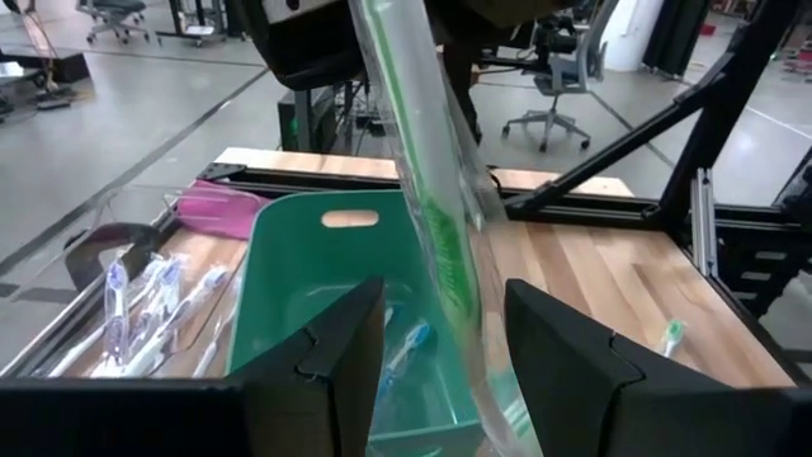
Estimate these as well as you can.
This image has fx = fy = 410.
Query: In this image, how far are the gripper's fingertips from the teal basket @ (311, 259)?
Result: around 37.7 cm
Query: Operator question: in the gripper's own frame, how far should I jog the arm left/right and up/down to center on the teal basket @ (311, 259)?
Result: 12.2 cm left / 13.3 cm down
